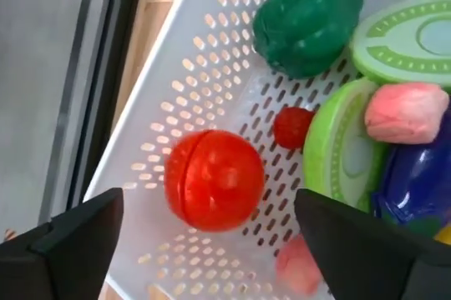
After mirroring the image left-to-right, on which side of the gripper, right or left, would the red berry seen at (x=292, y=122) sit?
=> left
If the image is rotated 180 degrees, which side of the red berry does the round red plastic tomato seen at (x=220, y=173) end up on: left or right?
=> right
